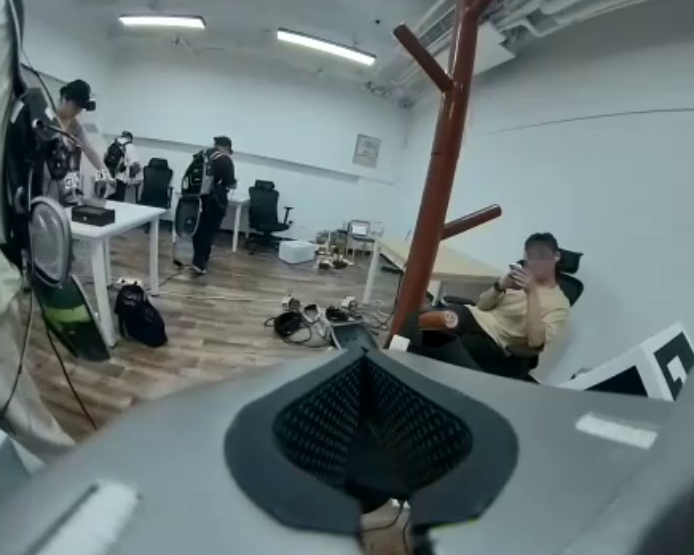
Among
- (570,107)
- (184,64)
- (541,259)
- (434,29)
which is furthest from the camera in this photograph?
(184,64)

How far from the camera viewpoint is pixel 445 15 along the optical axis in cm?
126.2

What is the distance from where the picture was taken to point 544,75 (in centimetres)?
132.2

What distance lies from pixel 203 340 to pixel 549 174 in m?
3.028

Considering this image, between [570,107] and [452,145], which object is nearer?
[452,145]

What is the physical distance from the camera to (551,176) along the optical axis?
150.9cm

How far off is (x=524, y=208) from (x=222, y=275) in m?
3.181

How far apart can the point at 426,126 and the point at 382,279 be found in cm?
258.3

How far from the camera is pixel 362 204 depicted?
14.364 ft

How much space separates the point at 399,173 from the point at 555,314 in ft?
12.563

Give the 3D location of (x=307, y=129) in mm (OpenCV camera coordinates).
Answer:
(-723, -2478, 3590)

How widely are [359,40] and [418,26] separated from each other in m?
1.220

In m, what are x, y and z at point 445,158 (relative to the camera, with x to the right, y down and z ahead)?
(0.107, -0.127, 0.225)

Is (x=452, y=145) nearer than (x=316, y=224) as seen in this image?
Yes

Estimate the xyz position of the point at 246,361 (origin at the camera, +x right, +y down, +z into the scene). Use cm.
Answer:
(-65.9, 56.3, 154.4)

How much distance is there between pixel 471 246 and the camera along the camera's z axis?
2.476 metres

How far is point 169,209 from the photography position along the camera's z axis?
11.858 feet

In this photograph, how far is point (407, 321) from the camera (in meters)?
0.279

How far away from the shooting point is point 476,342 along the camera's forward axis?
1.150 meters

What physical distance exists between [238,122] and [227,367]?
3.759m

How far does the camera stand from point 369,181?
13.829 feet

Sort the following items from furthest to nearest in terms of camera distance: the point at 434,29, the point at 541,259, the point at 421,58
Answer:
the point at 434,29 > the point at 541,259 > the point at 421,58
